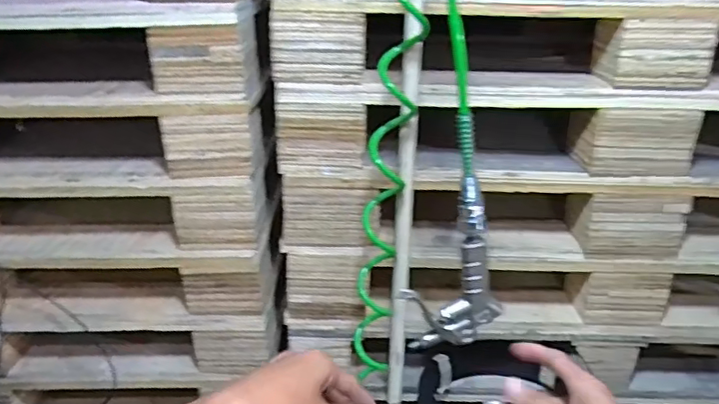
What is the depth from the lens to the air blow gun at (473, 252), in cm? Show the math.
Edges: (465, 175), (483, 325)
Actual size parallel to the image plane ~ 14.4 cm
Apparent size = sqrt((483 - 465)**2 + (325 - 175)**2) = 151 px
Focal length ~ 580 px
Depth = focal length * actual size / apparent size = 580 * 14.4 / 151 = 55.3 cm
